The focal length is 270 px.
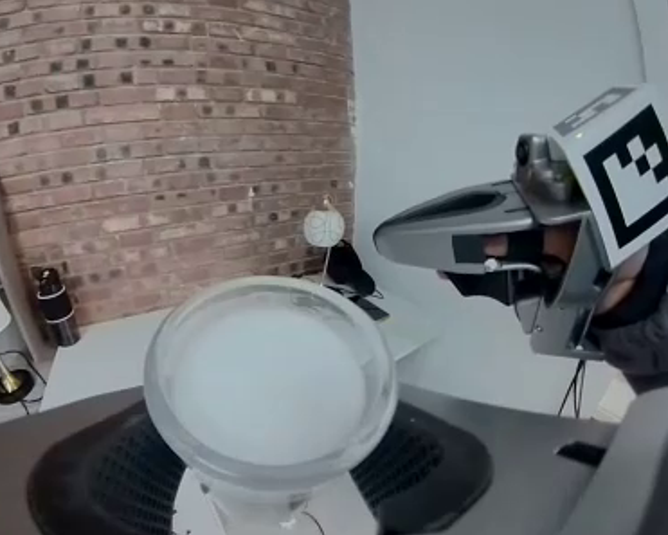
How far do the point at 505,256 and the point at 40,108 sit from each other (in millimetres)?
1042

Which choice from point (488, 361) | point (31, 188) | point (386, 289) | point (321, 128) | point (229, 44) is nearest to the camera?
point (31, 188)

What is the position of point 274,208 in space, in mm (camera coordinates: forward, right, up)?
(1033, -228, 235)

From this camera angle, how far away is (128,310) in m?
0.772

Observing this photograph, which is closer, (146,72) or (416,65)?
(146,72)

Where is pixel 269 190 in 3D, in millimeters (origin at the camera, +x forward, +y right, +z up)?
(995, -241, 299)

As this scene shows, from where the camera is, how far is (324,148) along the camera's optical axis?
1.101 metres

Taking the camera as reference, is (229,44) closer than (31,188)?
No

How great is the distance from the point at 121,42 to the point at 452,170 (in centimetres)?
117.1

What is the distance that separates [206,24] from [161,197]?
0.621 meters

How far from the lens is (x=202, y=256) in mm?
900

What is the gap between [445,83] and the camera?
2.790 feet

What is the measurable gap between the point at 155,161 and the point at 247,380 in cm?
90.4

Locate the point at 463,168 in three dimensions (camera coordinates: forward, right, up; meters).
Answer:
(0.907, 0.458, 0.331)

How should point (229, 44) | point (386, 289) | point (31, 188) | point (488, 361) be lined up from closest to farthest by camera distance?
point (31, 188), point (229, 44), point (488, 361), point (386, 289)

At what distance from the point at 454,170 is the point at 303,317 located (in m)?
1.030

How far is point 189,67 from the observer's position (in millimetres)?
662

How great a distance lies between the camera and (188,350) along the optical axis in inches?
2.30

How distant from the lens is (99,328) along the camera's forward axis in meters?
0.685

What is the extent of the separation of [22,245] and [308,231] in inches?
36.38

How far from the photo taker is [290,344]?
68mm

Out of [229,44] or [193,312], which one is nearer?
[193,312]

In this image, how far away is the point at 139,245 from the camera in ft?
2.429
